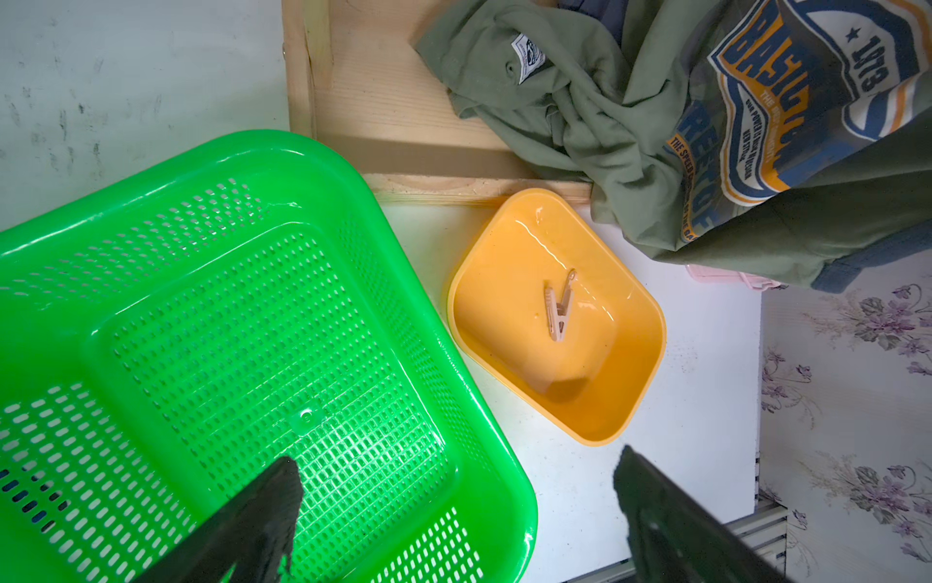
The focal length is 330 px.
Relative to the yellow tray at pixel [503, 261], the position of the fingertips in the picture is lower.
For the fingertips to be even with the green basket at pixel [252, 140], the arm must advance 0.150 m.
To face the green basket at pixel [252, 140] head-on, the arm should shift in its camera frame up.
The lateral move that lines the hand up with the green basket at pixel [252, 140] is 0.125 m to the left.
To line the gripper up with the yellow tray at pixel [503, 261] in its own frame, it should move 0.047 m to the right and 0.050 m down.
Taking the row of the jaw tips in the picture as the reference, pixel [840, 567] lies below it.
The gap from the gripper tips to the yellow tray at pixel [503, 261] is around 0.280 m.
